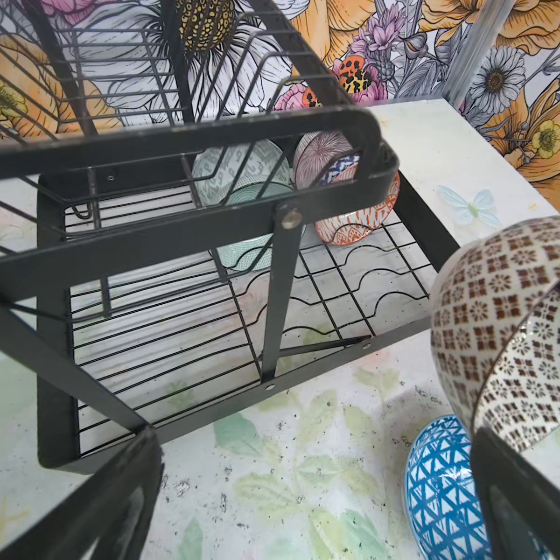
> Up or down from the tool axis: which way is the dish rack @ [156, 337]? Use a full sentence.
For pointing at the dish rack @ [156, 337], the required vertical shift in the end effector's frame is down.
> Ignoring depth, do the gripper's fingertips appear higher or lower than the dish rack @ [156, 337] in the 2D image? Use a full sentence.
In the 2D image, the gripper's fingertips appear lower than the dish rack @ [156, 337].
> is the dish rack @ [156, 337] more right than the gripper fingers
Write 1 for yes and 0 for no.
0
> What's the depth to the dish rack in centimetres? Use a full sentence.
In this image, the depth of the dish rack is roughly 32.4 centimetres.
